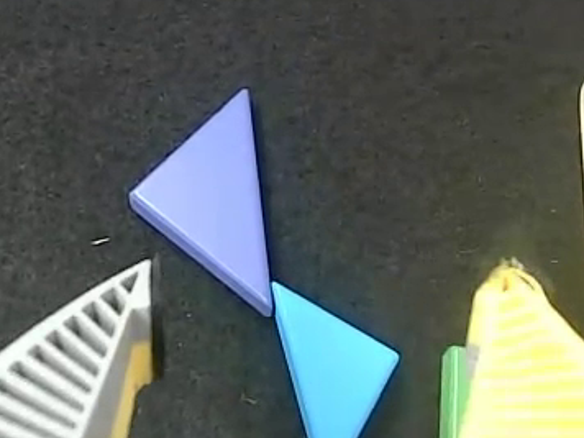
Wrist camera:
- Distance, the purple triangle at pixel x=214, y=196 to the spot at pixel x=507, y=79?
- About 9.6 cm
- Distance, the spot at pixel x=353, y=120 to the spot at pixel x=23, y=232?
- About 9.7 cm
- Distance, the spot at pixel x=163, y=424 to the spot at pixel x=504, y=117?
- About 12.7 cm
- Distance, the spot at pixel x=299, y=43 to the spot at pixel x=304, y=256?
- About 7.1 cm
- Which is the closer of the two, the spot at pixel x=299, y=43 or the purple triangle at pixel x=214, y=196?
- The purple triangle at pixel x=214, y=196
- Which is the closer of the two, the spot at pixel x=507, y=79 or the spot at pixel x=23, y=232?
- The spot at pixel x=23, y=232
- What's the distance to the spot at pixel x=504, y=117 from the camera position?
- About 22.1 cm
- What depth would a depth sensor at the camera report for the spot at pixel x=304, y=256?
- About 19.8 cm
